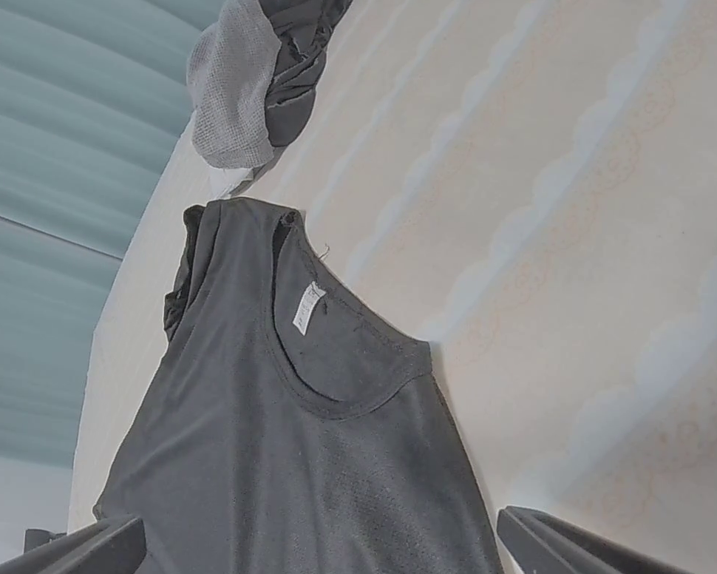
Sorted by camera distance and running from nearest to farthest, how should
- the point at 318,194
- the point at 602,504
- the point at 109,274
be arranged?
the point at 602,504, the point at 318,194, the point at 109,274

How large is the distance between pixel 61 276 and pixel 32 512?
1.535 meters

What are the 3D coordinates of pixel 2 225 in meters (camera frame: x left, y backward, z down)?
(1.474, -1.195, -0.302)

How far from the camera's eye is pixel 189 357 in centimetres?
36.1

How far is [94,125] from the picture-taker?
1213 mm

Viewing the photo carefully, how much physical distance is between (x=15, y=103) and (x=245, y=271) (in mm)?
1521

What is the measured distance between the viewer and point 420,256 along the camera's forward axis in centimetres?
19.2

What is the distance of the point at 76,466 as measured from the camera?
3.100 feet

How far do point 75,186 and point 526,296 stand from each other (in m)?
1.706

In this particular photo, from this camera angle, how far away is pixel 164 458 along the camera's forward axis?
1.121 ft

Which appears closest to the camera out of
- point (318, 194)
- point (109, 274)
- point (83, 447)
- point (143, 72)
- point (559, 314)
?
point (559, 314)

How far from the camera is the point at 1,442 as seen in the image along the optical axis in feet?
5.379

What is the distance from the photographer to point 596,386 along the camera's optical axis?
0.112 m

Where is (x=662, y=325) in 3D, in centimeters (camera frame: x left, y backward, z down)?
(-9.5, -10.3, 1.0)

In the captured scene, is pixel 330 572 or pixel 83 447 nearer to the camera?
pixel 330 572

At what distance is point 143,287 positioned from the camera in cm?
75.8

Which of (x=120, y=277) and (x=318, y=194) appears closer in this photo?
(x=318, y=194)

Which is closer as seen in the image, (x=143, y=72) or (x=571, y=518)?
(x=571, y=518)

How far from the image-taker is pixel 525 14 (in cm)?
19.1

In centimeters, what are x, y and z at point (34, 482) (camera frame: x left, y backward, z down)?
(203.0, -169.0, 120.2)

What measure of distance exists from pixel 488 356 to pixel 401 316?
5.3 cm

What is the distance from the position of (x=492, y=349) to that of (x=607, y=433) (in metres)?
0.053

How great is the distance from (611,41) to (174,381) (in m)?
0.448
